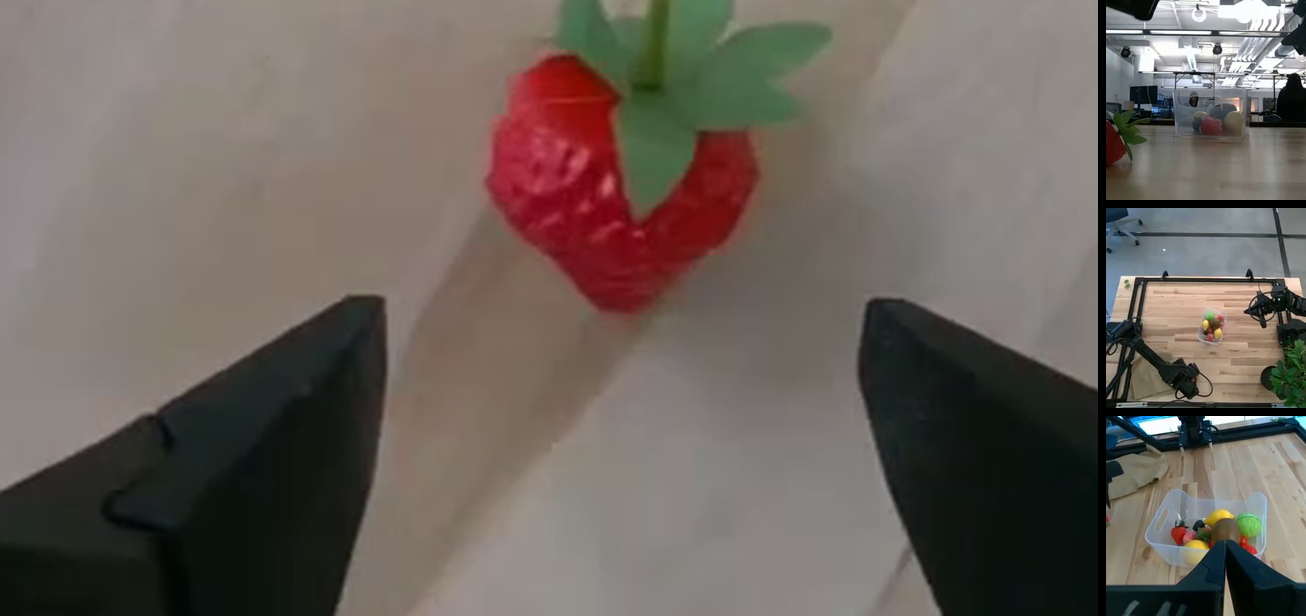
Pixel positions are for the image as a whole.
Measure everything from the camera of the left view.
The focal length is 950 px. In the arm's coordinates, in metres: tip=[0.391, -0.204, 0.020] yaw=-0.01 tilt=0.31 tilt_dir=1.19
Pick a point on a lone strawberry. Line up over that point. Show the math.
Lone strawberry: at (627, 173)
Spot straight below the gripper: (615, 312)
Error right in the image ≈ -0.004 m
Error up in the image ≈ 0.020 m
Image right, in the arm's axes = (cos(yaw), sin(yaw)) = (cos(-0.01), sin(-0.01)) = (1.000, -0.010)
Image up, in the arm's axes = (-sin(yaw), cos(yaw)) = (0.010, 1.000)
Move = error right * image right + error up * image up = -0.004 * (1.000, -0.010) + 0.020 * (0.010, 1.000) = (-0.004, 0.020) m
Goal = tip + move = (0.391, -0.204) + (-0.004, 0.020) = (0.387, -0.184) m
Length of the move = sqrt((-0.004)^2 + 0.020^2) = 0.02040 m
Lined up to begin with (within 0.02 m)? 0.02040 >= 0.02, so no
